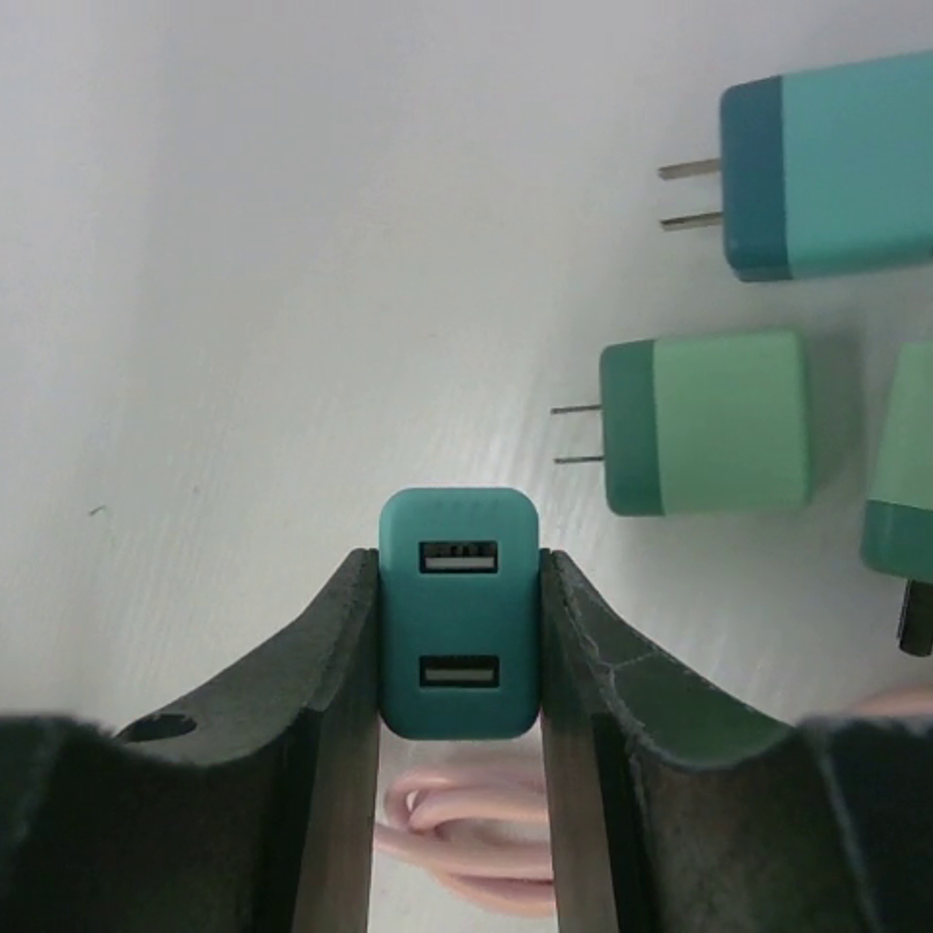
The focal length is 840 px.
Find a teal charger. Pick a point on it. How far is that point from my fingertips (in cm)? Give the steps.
Where the fingertips would meet: pixel (461, 564), depth ≈ 15.0 cm
Teal charger: pixel (461, 652), depth ≈ 13.3 cm
Forward = object depth - fingertip depth = 13.3 - 15.0 = -1.7 cm
Right of the fingertips ≈ 0.0 cm
Down from the fingertips ≈ 1.2 cm
Straight-line distance = √(forward² + right² + down²) = √((-1.7)² + 0.0² + 1.2²) = 2.1 cm
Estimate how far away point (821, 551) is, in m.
0.20
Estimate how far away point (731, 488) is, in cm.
18.4
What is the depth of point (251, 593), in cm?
27.8
